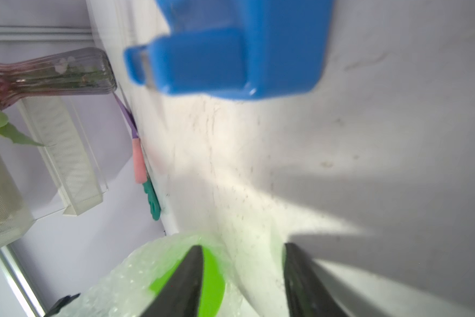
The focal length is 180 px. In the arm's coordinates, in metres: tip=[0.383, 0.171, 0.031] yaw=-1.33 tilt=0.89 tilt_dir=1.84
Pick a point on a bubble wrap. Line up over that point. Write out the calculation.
Bubble wrap: at (121, 296)
Where the gripper would land: (271, 232)
Error right in the picture ≈ -0.062 m
Error up in the picture ≈ -0.058 m
Picture right, in the arm's axes = (cos(yaw), sin(yaw)) = (cos(-1.33), sin(-1.33)) = (0.238, -0.971)
Picture up, in the arm's axes = (-sin(yaw), cos(yaw)) = (0.971, 0.238)
Move = error right × picture right + error up × picture up = -0.062 × (0.238, -0.971) + (-0.058) × (0.971, 0.238) = (-0.071, 0.046) m
New position = tip + move = (0.383, 0.171) + (-0.071, 0.046) = (0.312, 0.217) m
Distance to move = √((-0.071)² + 0.046²) = 0.085 m
Lined up before the move (within 0.02 m)? 0.085 ≥ 0.02, so no
